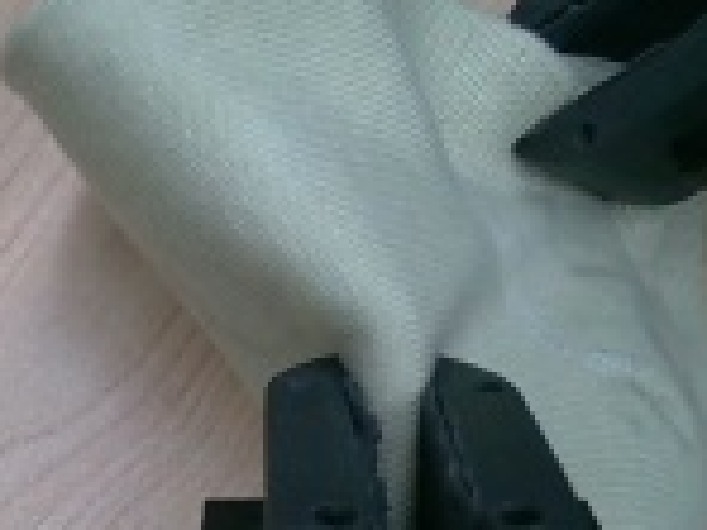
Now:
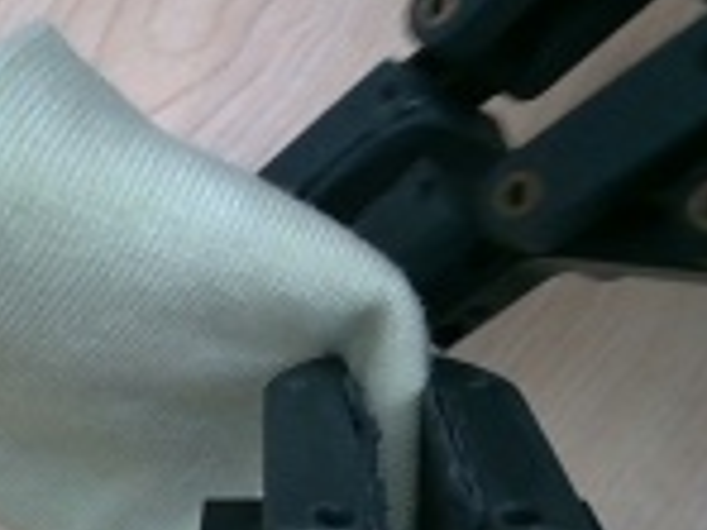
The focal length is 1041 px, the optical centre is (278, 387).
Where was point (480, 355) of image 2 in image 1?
out of view
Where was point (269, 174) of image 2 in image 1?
out of view
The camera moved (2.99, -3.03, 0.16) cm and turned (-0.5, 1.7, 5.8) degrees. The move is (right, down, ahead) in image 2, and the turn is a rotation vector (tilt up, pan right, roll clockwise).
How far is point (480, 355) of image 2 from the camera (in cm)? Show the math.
In image 1: out of view, so can't triangulate
Depth by eye: about 16.7 cm
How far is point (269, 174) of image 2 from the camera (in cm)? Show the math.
In image 1: out of view, so can't triangulate
Depth by eye: about 13.8 cm
